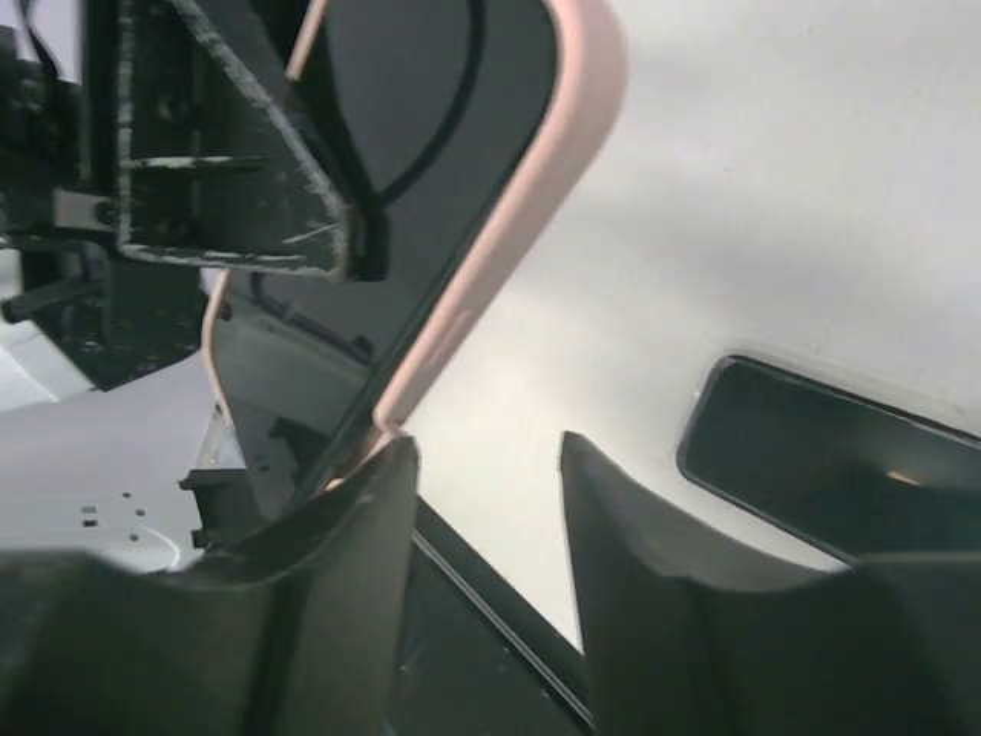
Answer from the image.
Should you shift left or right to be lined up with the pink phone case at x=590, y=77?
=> It's right for the pink phone case at x=590, y=77.
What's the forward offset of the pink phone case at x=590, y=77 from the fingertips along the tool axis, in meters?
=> 0.006 meters forward.
